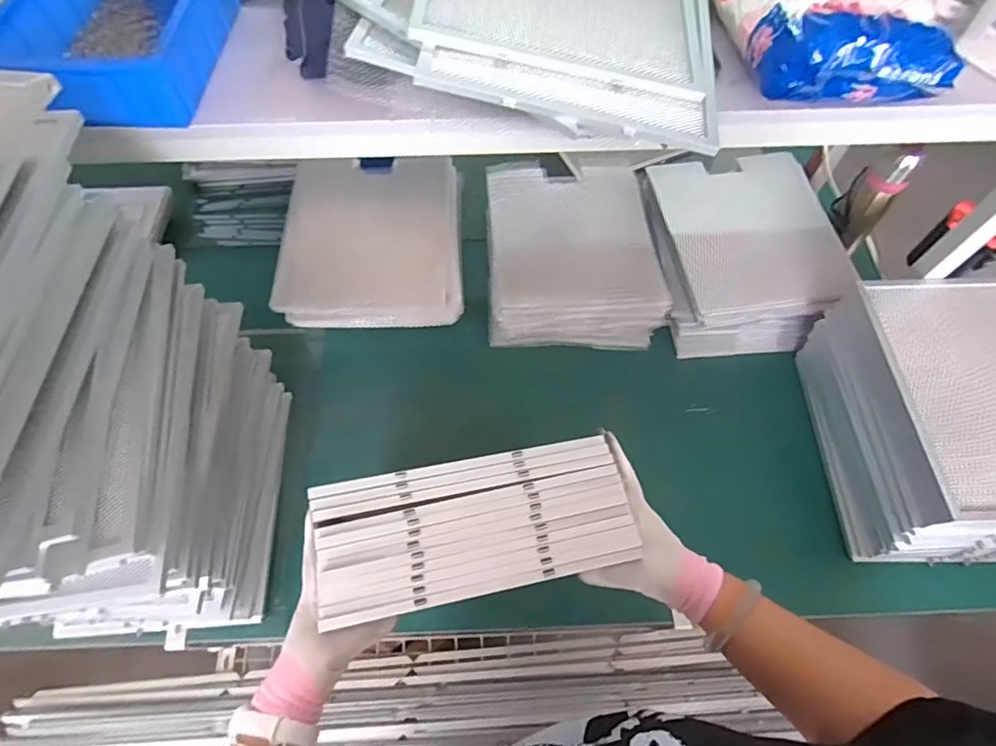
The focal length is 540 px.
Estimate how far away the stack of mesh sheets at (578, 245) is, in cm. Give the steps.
Edge pixels: (593, 169), (593, 348)
True size ≈ 32.5 cm
Size in pixels = 348 - 169 = 179 px
Distance = focal length · true size / size in pixels = 540 · 32.5 / 179 = 98.0 cm
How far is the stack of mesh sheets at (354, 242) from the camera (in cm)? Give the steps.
Edge pixels: (281, 241), (461, 241)
True size ≈ 31.5 cm
Size in pixels = 461 - 281 = 180 px
Distance = focal length · true size / size in pixels = 540 · 31.5 / 180 = 94.5 cm
